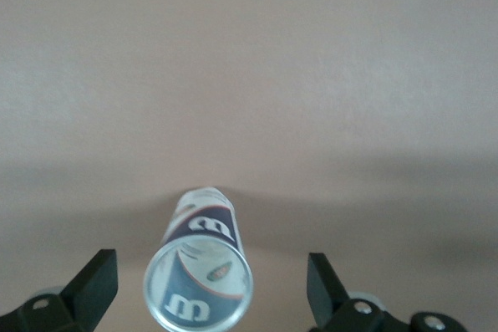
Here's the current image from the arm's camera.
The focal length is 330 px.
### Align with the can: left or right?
Hmm, left.

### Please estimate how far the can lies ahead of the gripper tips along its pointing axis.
That'd be 89 millimeters.

